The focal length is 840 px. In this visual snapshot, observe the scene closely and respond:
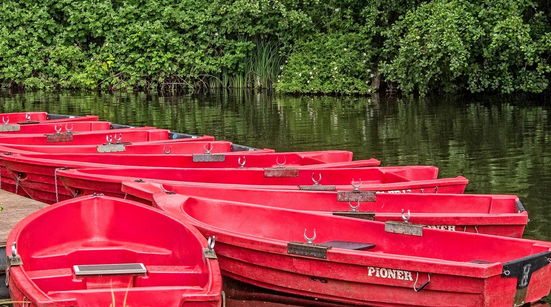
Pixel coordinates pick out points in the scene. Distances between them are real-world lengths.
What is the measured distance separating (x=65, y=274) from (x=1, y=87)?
24.7m

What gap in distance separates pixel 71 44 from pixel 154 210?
23.8 meters

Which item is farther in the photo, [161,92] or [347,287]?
[161,92]

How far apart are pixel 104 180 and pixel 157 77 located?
2078 centimetres

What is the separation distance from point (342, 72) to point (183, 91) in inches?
227

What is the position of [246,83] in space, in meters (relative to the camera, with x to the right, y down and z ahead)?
(-0.98, -2.38, 28.71)

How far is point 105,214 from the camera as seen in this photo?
674 cm

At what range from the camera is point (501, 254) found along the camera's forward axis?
6.09 m

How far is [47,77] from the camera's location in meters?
28.8

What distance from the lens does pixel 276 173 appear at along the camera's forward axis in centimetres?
896

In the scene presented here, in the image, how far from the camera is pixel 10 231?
7041 mm

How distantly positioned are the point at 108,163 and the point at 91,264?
12.0 ft

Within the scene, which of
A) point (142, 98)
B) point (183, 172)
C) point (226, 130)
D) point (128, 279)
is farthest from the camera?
point (142, 98)

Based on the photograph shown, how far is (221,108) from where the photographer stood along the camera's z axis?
21.7 meters

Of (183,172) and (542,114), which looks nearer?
(183,172)

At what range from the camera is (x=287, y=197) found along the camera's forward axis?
7772 mm

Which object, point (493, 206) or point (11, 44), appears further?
point (11, 44)

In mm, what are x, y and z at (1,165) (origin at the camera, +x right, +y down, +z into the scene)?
(-3195, 146, 9829)

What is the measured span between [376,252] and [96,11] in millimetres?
24171

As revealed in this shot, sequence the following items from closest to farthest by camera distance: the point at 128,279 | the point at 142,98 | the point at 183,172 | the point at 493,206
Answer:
the point at 128,279 < the point at 493,206 < the point at 183,172 < the point at 142,98

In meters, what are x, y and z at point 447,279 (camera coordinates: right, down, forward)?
(1.18, 0.87, 5.77)

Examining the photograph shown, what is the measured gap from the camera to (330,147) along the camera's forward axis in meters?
13.8

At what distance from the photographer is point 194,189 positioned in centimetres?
771
